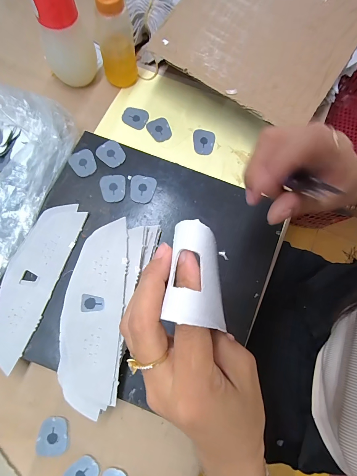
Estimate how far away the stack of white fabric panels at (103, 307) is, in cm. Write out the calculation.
Edges: (124, 218), (74, 410)
Real size ≈ 22.1 cm
Apparent size = √((124 - 74)² + (410 - 218)²) = 198 px
Focal length ≈ 250 px
Distance from the camera = focal length · real size / apparent size = 250 · 22.1 / 198 = 27.9 cm
